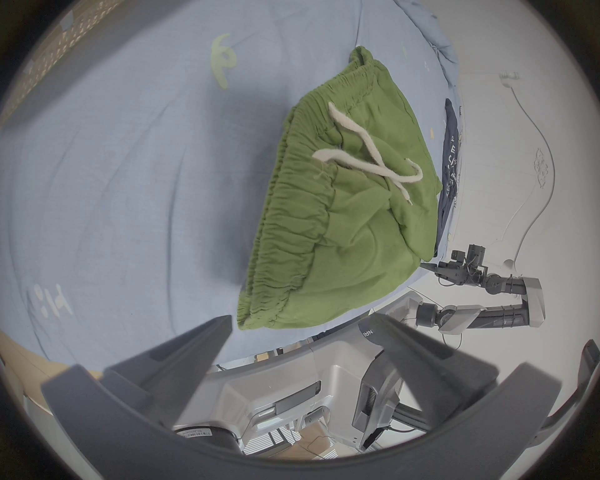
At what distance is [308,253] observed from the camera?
99 mm

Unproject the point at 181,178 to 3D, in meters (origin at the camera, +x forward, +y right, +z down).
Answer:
(0.091, -0.081, -0.042)

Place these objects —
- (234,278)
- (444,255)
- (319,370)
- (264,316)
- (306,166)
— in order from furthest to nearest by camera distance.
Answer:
1. (444,255)
2. (319,370)
3. (234,278)
4. (264,316)
5. (306,166)

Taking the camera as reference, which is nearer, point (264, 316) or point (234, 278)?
point (264, 316)

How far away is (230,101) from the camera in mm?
90

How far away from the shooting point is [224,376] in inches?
5.62

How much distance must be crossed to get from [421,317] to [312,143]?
0.606 m

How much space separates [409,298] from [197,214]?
61.5cm

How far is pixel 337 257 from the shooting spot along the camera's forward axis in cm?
10.6

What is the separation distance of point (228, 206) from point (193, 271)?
0.193 ft

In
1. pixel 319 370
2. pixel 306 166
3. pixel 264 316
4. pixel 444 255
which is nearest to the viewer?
pixel 306 166

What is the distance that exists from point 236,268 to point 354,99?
18.6 cm

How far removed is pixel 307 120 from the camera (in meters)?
0.097

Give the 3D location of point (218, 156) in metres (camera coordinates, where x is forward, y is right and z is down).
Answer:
(0.100, -0.058, -0.060)

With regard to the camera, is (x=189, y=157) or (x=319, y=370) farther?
(x=319, y=370)

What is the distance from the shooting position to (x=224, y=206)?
11.4 cm

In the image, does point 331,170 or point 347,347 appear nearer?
point 331,170

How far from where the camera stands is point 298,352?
0.218 metres

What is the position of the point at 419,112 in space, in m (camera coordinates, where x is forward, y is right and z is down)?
(0.250, 0.273, -0.288)

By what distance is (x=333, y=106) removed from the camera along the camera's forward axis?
0.100m

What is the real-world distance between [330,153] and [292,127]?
0.102 feet

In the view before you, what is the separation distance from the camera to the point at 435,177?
30.8 centimetres

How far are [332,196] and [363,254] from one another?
0.052 metres
